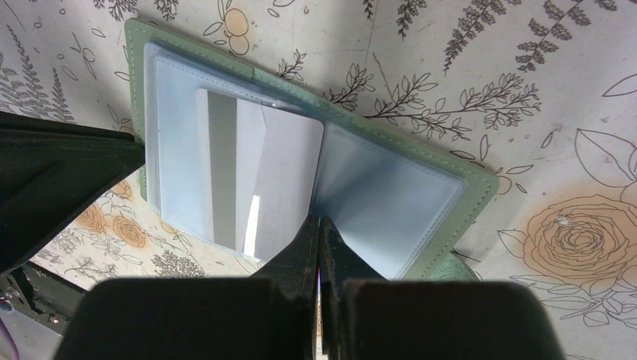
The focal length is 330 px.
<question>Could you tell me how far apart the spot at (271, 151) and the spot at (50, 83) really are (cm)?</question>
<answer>About 13.6 cm</answer>
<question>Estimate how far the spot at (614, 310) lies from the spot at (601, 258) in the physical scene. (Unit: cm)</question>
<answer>About 2.8 cm</answer>
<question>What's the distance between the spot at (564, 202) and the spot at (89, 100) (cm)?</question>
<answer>About 22.3 cm</answer>
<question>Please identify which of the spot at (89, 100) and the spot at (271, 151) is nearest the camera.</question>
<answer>The spot at (271, 151)</answer>
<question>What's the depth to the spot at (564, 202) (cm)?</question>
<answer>About 11.5 cm</answer>
